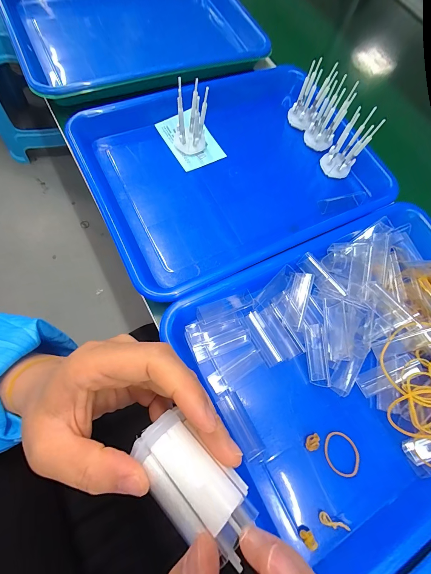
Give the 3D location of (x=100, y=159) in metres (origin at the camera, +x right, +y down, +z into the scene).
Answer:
(-0.137, -0.151, 0.316)

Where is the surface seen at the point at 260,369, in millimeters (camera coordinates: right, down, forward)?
(42, 77, 248)

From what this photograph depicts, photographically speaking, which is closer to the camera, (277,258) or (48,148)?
(277,258)

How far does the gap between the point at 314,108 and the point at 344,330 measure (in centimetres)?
29.2

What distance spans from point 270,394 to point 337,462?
7.7cm

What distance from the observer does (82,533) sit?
0.752 feet

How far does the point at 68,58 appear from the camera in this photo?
0.54m

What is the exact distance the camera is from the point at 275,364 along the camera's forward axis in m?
0.25

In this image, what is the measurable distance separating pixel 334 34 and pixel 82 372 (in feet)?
5.63

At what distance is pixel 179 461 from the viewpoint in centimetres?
12.8

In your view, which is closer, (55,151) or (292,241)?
(292,241)

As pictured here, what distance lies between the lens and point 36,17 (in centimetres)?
43.7

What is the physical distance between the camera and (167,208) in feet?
0.99

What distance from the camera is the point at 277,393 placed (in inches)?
9.62

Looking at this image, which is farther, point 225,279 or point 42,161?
point 42,161

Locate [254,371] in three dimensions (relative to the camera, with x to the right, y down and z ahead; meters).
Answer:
(0.036, 0.079, 0.247)

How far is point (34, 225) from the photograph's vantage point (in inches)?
47.83

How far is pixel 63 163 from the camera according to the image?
48.65 inches

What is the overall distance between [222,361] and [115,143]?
0.30 metres

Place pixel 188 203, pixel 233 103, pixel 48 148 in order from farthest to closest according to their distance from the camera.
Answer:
pixel 48 148 → pixel 233 103 → pixel 188 203

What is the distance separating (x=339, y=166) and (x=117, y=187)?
0.27m

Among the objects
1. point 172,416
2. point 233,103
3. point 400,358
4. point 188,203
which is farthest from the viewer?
point 233,103

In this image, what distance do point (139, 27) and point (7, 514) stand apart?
2.402 feet
